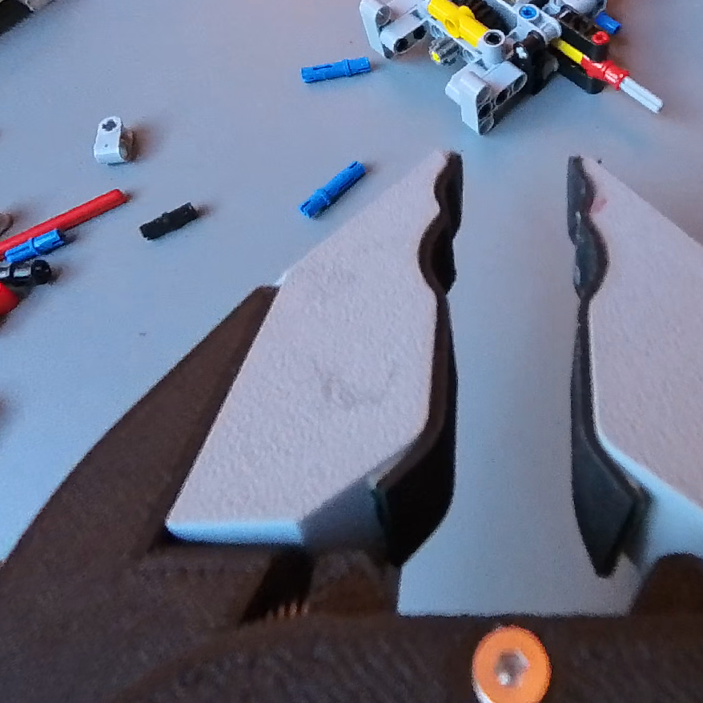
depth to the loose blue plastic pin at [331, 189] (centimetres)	20.3
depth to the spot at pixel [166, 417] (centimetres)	8.6
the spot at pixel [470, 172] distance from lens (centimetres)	19.8
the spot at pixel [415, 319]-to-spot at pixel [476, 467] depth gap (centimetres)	7.8
